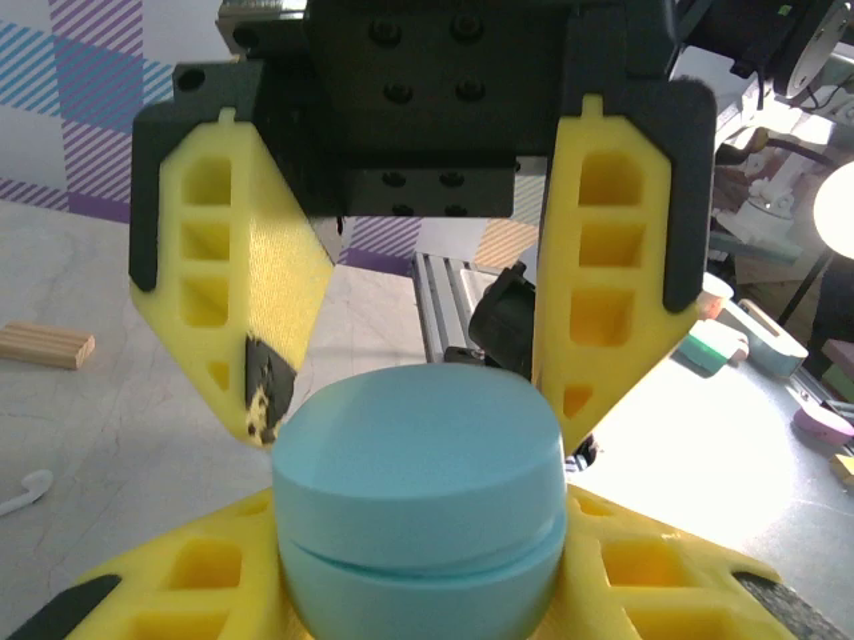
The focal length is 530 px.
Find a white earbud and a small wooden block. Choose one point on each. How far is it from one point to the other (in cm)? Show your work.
White earbud: pixel (36, 483), depth ≈ 31.9 cm
Small wooden block: pixel (28, 343), depth ≈ 39.3 cm
Difference across the image ≈ 10.3 cm
Depth difference = 39.3 - 31.9 = 7.4 cm
Total distance = sqrt(difference across the image^2 + depth difference^2) = sqrt(10.3^2 + 7.4^2) = 12.7 cm
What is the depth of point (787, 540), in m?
0.468
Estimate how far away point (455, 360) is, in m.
0.539
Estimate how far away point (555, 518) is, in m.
0.065
